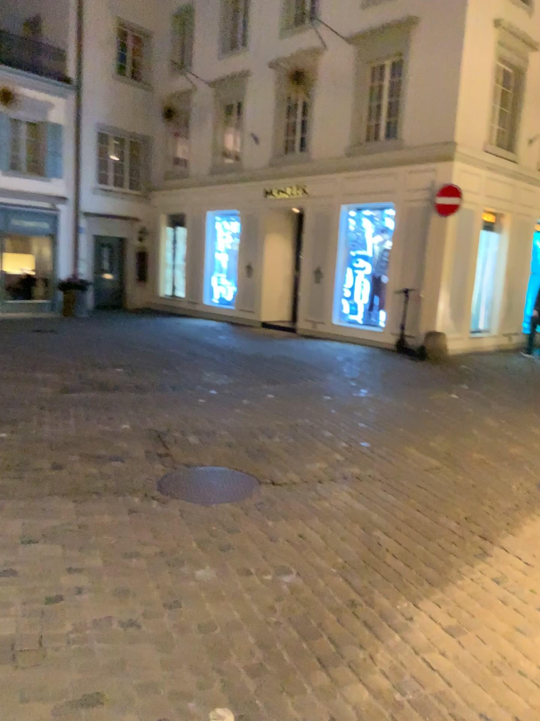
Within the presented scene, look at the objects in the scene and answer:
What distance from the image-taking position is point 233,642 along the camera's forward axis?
7.97 ft

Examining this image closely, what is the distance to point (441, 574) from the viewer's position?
309 centimetres

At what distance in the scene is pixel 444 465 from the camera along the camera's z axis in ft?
16.0

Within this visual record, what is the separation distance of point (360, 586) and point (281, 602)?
17.1 inches

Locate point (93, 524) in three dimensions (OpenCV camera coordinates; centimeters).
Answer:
(-102, 99, 351)

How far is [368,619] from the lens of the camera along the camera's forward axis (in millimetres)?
2646

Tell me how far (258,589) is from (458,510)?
1707 millimetres

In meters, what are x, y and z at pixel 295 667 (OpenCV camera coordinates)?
(0.10, 1.20, 2.30)

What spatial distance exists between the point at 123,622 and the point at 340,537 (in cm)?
141

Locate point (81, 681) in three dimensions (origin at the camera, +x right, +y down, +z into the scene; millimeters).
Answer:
(-673, 1181, 2168)

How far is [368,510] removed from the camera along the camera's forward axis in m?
3.94

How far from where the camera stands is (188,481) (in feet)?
14.2

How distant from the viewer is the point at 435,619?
2670mm

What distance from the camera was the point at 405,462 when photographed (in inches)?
194

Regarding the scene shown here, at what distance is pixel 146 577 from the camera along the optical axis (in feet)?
9.55

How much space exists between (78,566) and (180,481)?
137cm
